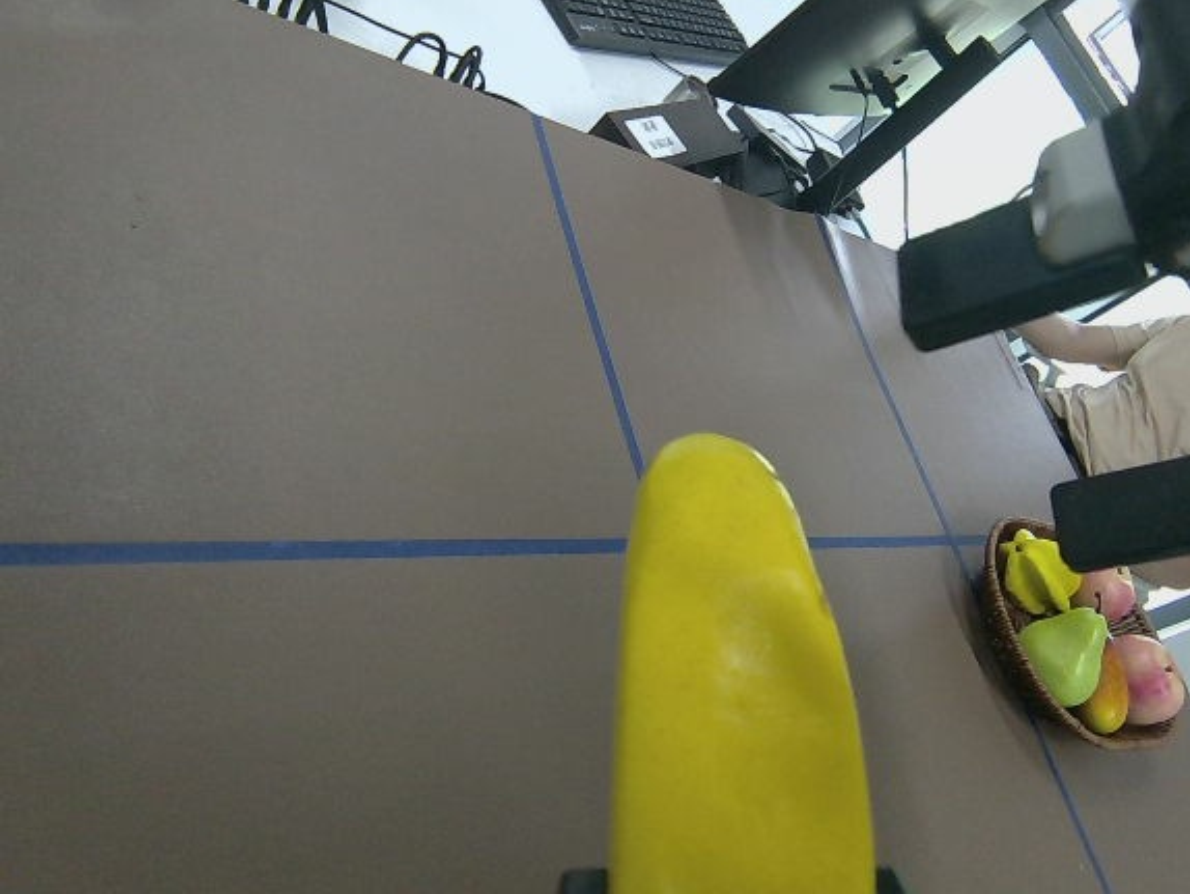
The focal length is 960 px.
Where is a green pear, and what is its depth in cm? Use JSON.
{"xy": [1066, 644], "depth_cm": 84.1}
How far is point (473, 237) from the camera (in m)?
0.69
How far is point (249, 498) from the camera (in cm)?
47.7
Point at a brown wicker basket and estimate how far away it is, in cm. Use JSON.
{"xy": [1006, 619], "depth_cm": 85.0}
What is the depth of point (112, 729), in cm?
38.9
